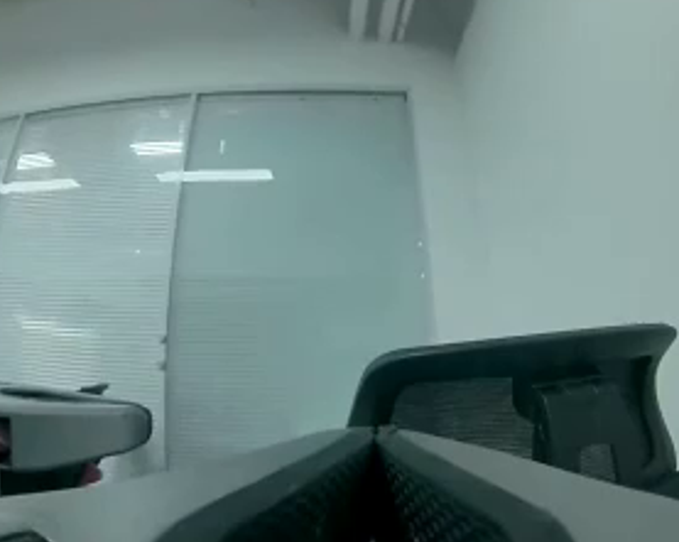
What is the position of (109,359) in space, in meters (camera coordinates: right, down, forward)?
(-0.991, 0.390, 1.473)

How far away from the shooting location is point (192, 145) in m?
1.668

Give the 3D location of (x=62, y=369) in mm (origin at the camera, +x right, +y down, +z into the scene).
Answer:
(-1238, 455, 1460)

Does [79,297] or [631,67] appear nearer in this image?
[631,67]

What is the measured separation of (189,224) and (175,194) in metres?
0.168

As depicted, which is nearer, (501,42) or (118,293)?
(501,42)

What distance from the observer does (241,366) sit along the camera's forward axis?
4.845 feet

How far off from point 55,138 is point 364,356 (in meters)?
1.949

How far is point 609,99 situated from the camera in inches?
28.26

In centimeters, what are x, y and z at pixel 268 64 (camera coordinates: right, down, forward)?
(-38.7, -106.4, 175.0)

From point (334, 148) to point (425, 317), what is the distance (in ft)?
2.867

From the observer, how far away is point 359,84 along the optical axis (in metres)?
1.731

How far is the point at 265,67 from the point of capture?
68.72 inches

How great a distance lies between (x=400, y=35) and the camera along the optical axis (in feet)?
5.782

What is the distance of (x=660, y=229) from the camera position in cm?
61.2

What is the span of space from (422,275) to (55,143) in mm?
2012

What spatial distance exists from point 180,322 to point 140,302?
0.204 meters

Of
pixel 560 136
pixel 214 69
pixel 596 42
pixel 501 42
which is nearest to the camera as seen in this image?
pixel 596 42

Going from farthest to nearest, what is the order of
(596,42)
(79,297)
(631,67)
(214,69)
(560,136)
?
1. (214,69)
2. (79,297)
3. (560,136)
4. (596,42)
5. (631,67)

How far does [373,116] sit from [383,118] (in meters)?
0.050

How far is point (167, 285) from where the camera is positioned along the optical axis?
5.040 feet

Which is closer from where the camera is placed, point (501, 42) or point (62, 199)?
point (501, 42)

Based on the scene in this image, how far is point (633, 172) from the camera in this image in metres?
0.676
